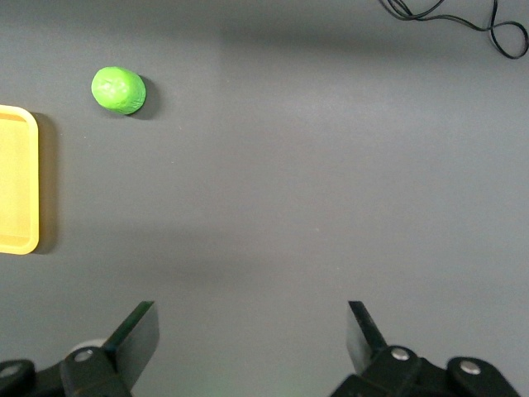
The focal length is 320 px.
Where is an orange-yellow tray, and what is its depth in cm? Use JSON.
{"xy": [19, 130], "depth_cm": 57.0}
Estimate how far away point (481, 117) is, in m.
0.554
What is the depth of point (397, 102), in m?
0.552
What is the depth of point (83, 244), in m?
0.606
